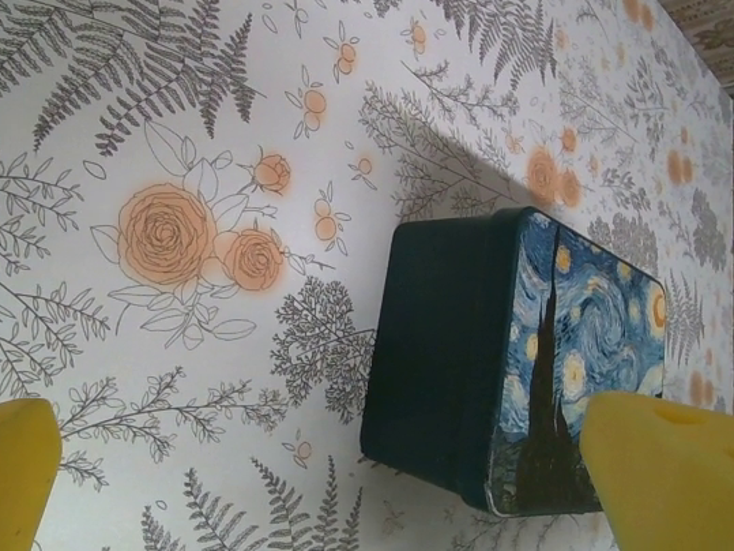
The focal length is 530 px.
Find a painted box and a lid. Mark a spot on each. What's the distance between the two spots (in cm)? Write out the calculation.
Painted box: at (514, 319), depth ≈ 21.9 cm
Lid: at (588, 313), depth ≈ 26.0 cm
Difference in the image plane ≈ 5.3 cm
Depth difference = 26.0 - 21.9 = 4.1 cm
Straight-line distance = sqrt(difference in the image plane^2 + depth difference^2) = sqrt(5.3^2 + 4.1^2) = 6.7 cm
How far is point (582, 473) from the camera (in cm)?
24.7
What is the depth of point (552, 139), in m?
0.401
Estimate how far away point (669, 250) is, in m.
0.539
